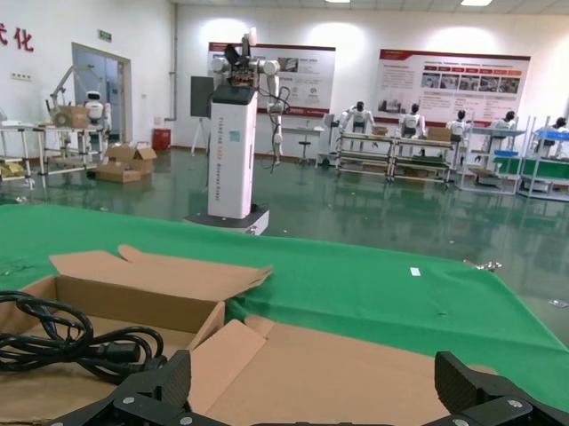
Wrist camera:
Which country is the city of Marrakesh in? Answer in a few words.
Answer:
It's in Morocco.
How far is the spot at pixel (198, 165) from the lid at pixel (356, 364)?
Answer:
About 6.00 m.
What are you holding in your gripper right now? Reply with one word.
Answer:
Nothing
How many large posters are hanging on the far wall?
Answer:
There are two large posters on the far wall.
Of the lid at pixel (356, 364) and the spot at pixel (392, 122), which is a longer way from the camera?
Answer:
The spot at pixel (392, 122).
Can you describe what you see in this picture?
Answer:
An open cardboard box with black cables inside sits on a green-covered table, with a tall white robot and several humanoid robots in a large room with a shiny green floor behind it.
